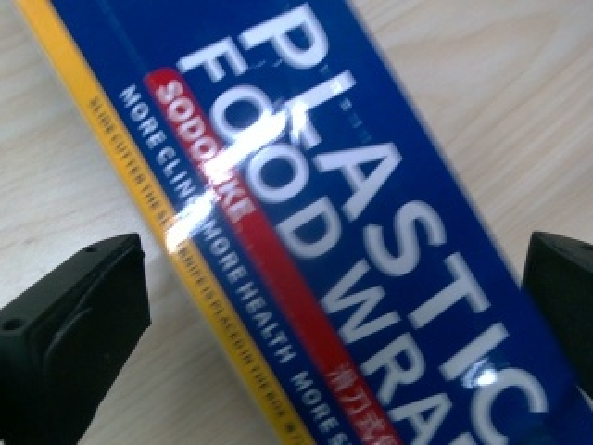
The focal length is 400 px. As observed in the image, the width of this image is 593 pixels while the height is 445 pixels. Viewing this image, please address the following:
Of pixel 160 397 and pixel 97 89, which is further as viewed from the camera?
pixel 160 397

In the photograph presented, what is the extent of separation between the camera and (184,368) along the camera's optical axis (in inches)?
4.39

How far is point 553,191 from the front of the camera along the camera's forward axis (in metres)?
0.138

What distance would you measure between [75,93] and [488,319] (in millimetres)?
79

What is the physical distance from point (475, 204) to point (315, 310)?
0.293ft

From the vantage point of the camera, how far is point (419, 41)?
135mm

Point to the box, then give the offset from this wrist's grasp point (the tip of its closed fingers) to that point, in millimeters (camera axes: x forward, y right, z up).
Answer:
(336,223), offset (-46, -2, 7)

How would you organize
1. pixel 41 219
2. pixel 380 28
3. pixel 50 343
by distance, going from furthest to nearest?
pixel 380 28, pixel 41 219, pixel 50 343

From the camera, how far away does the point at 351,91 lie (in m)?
0.071

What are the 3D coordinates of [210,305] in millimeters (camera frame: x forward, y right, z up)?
(64, -14, -13)

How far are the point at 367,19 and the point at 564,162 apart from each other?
0.275ft

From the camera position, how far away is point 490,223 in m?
0.133

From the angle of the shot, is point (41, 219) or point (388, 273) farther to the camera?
point (41, 219)

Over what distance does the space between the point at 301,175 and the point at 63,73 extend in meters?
0.041

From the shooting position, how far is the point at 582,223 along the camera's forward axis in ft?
0.456

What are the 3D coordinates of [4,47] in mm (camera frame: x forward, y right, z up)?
(112, -82, 49)

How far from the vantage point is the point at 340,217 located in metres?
0.068

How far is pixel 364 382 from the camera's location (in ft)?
0.214
